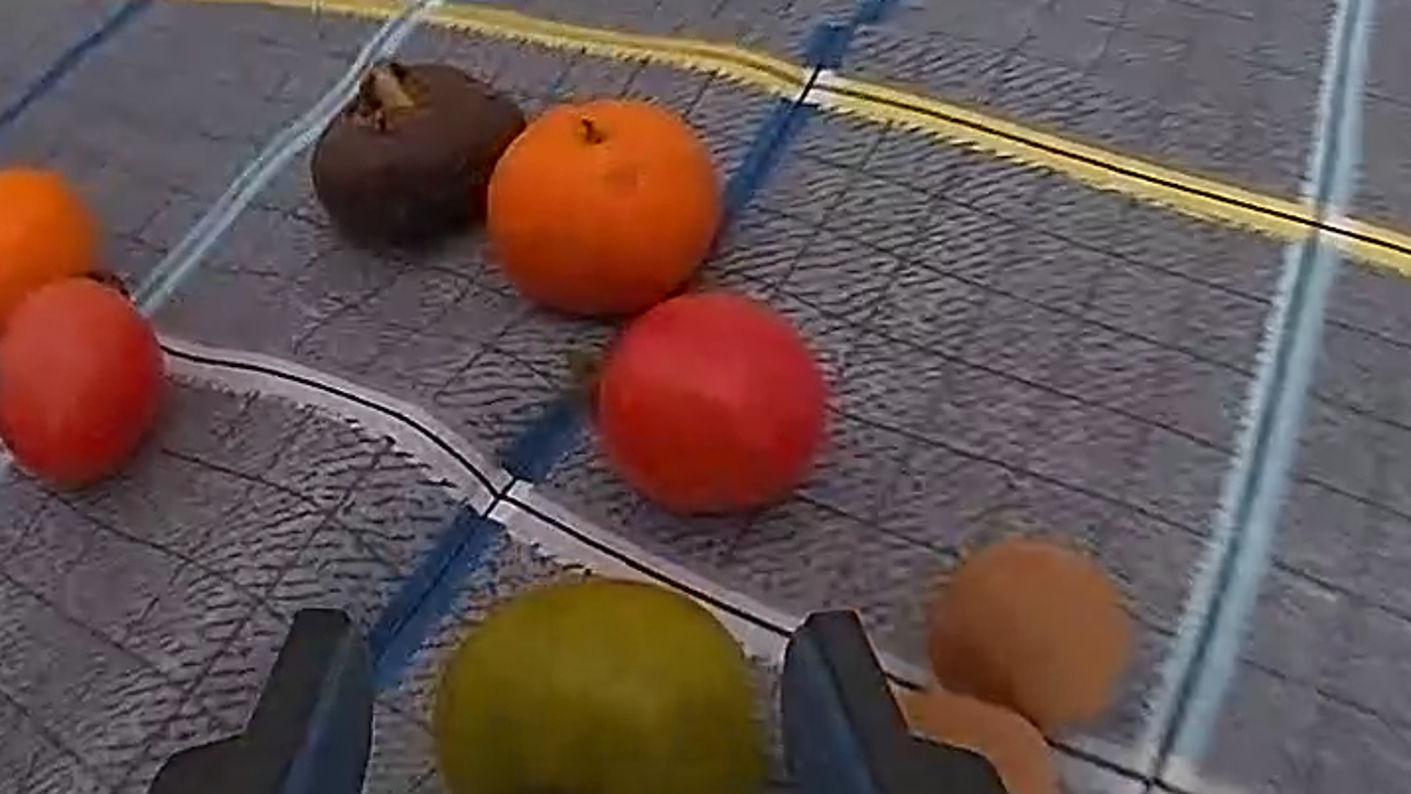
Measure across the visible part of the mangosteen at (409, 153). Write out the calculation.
Physical span ≈ 3.9 cm
Endpoints: (365, 250), (451, 66)
Apparent span = sqrt((451 - 365)^2 + (250 - 66)^2) = 203 px
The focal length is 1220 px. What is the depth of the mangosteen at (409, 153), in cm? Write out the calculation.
Distance = focal length * physical span / apparent span = 1220 * 3.9 / 203 = 23.4 cm
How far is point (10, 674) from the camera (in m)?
0.177
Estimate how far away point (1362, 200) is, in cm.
19.1
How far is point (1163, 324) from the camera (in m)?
0.182
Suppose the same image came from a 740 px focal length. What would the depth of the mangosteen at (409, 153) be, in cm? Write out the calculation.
Distance = focal length * physical span / apparent span = 740 * 3.9 / 203 = 14.2 cm
